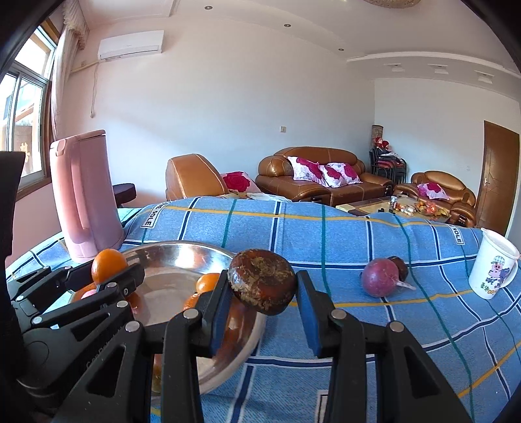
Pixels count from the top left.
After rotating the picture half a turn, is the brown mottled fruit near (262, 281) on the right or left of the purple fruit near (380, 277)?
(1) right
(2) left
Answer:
1
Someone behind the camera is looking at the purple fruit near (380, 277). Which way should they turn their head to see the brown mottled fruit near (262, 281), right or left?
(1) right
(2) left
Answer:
2
